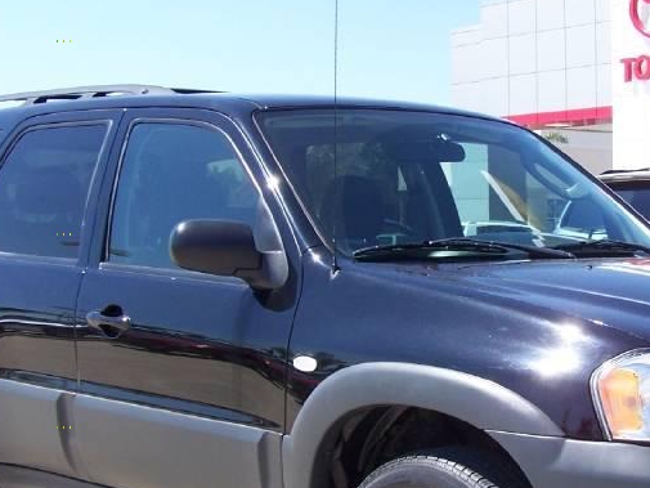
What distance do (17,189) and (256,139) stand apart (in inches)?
56.6

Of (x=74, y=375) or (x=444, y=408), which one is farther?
(x=74, y=375)

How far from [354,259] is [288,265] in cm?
20

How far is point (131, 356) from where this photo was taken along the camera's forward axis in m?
4.70

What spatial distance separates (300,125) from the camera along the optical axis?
4.74m

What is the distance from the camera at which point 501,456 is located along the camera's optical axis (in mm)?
3664

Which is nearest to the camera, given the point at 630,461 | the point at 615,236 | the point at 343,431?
the point at 630,461

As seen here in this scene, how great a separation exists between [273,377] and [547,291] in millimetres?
893

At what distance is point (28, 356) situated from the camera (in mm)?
5206

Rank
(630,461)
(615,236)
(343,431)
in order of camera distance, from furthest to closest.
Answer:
(615,236) → (343,431) → (630,461)

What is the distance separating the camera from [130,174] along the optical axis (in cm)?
507

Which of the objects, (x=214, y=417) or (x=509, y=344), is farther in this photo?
(x=214, y=417)

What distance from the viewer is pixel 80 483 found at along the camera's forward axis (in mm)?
5015

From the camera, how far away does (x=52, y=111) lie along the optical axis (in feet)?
18.5

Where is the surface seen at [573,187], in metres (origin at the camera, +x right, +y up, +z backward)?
(0.93, 0.21, -5.20)

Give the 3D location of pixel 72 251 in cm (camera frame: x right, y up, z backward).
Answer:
(-91, -3, -518)

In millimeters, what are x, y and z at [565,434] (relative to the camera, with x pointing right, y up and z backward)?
(588, -467, -3395)

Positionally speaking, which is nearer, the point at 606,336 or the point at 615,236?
the point at 606,336

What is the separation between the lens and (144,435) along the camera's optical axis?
15.1 ft

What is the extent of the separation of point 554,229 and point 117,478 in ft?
5.59

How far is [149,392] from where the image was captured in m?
4.61

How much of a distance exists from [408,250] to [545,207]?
2.63ft

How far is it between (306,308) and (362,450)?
0.45m
